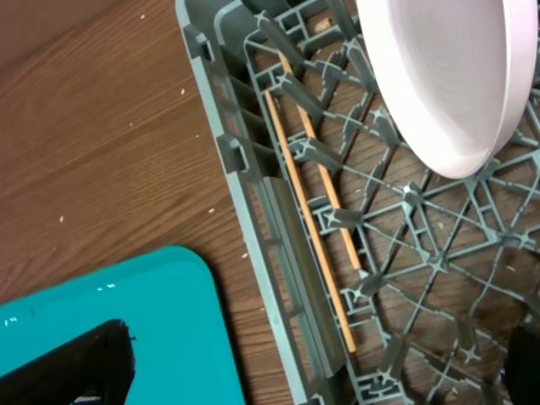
<question>need to line the fingers up with the chopsticks at pixel (300, 192), which way, left or right?</question>
<answer>Left.</answer>
<question>need to line the fingers up with the tilted white bowl at pixel (449, 66), which way, left or right?</question>
<answer>Right.</answer>
<question>Along the direction of approach, how far does the tilted white bowl at pixel (449, 66) lie ahead of the tips? [cm] A rough figure will do.</question>
<answer>18 centimetres.</answer>
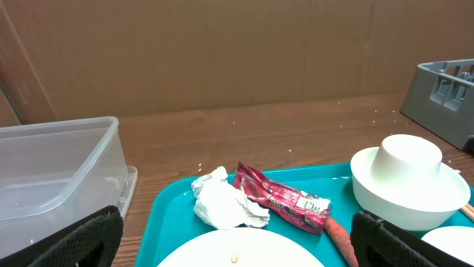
<question>need to line the fingers up with the tissue at pixel (221, 200), which way, left or right?</question>
<answer>Left.</answer>
<question>Along the direction of approach, how far does the tissue at pixel (221, 200) lie ahead of the tips? [cm] A rough figure will do.</question>
<answer>15 centimetres.</answer>
